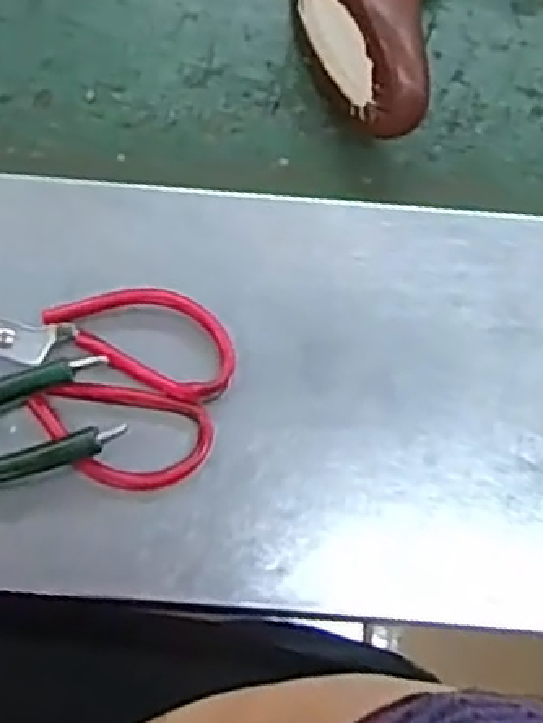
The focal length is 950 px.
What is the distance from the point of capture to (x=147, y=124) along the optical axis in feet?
1.934

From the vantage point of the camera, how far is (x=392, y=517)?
1.703 ft

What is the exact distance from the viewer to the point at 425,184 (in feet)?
1.933

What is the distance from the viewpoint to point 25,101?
1.922 feet

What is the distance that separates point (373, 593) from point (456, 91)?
1.070 feet

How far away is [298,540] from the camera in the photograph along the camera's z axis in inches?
20.12

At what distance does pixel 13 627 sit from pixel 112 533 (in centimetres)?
18.1

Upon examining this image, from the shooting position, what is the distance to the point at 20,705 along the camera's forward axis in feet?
2.143

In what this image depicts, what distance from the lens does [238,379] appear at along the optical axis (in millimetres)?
533

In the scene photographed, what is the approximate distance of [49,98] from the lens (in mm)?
588

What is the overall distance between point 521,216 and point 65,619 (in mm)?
399

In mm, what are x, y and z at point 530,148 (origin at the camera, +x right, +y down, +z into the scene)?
(166, -138, 610)

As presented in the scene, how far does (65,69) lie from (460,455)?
343 mm

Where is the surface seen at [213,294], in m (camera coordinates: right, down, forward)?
(-0.034, -0.039, 0.541)

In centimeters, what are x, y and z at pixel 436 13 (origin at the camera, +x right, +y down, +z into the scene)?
(11.3, -24.0, 63.7)

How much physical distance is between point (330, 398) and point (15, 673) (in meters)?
0.299

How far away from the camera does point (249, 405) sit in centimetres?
52.9
